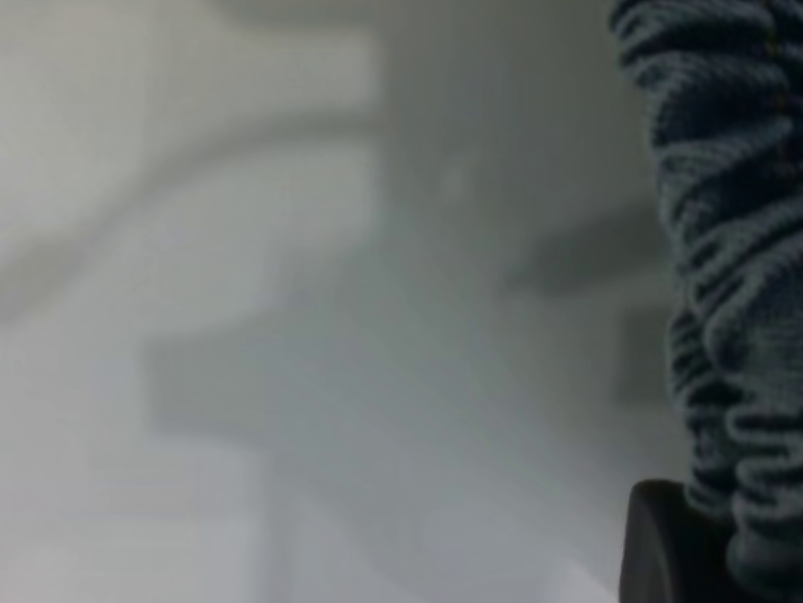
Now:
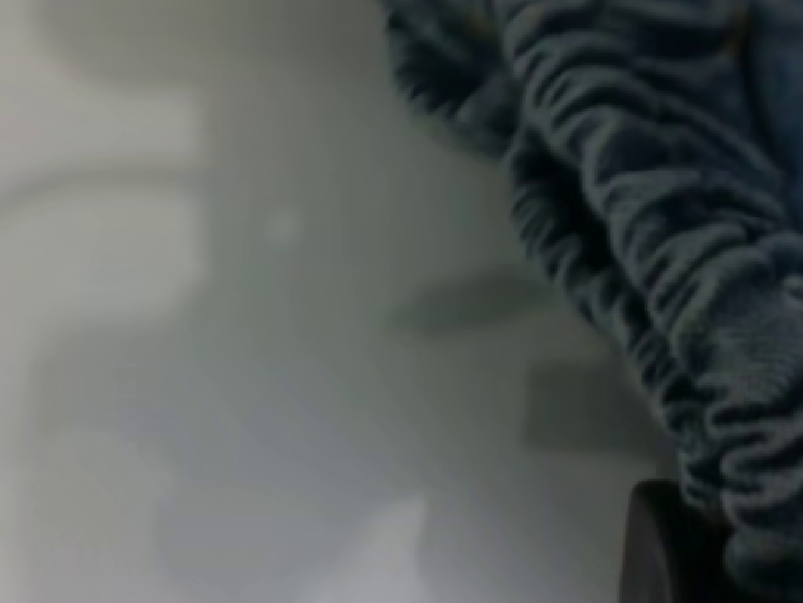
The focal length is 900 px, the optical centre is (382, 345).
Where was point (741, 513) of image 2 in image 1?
on the gripper
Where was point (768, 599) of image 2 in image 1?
on the gripper
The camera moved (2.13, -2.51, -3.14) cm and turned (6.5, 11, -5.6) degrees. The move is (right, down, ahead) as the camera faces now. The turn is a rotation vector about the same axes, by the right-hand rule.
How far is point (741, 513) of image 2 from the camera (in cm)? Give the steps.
In image 1: it moves with the camera, so can't triangulate
Depth ≈ 10.4 cm
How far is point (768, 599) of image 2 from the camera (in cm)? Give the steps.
In image 1: it moves with the camera, so can't triangulate
Depth ≈ 9.9 cm
